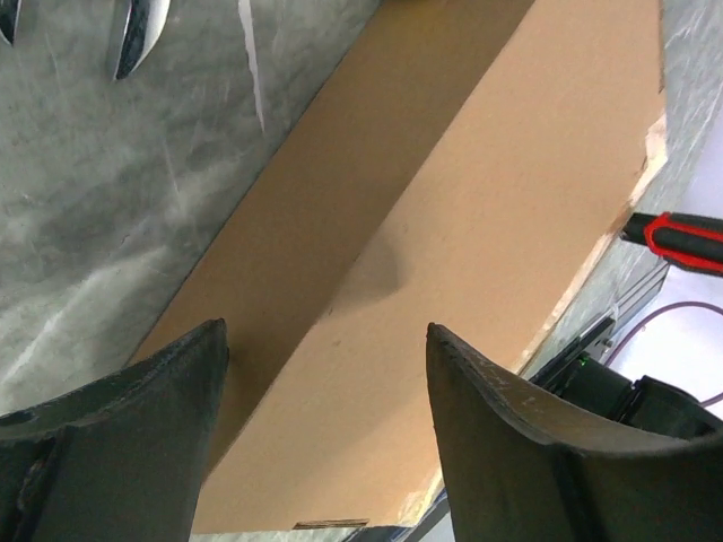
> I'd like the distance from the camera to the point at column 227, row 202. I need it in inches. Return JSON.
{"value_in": 6.9}
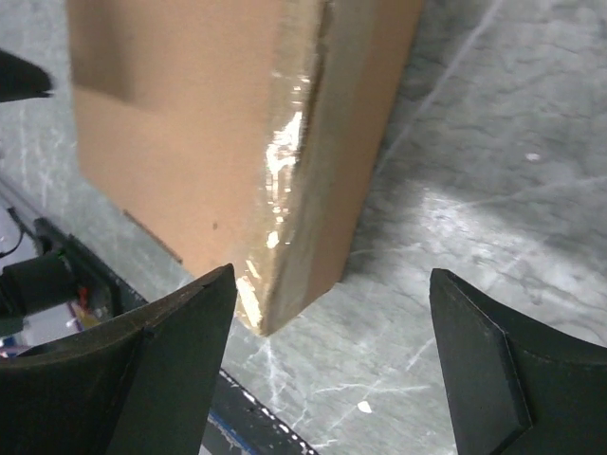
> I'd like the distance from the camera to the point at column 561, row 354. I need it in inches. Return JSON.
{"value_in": 2.5}
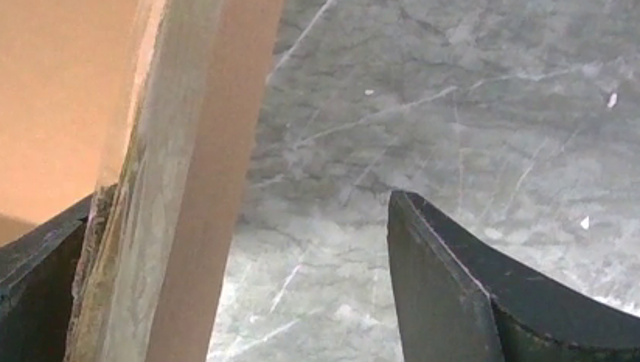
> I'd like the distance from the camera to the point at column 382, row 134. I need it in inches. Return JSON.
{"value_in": 14.7}
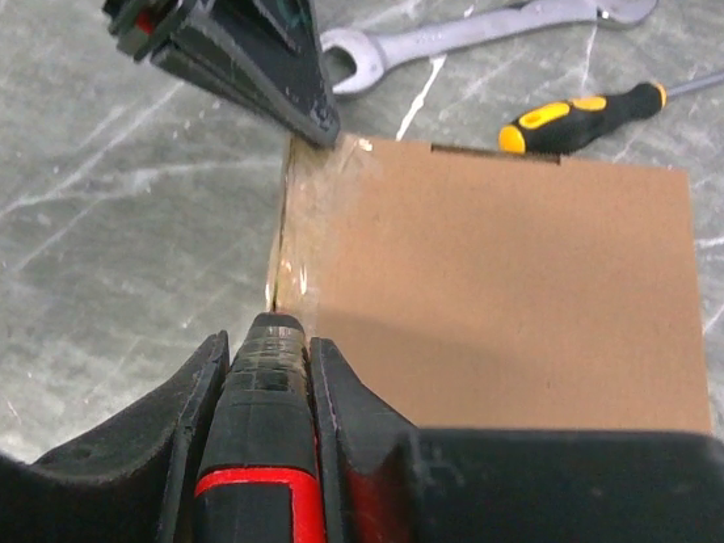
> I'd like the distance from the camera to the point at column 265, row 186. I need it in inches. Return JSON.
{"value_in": 12.2}
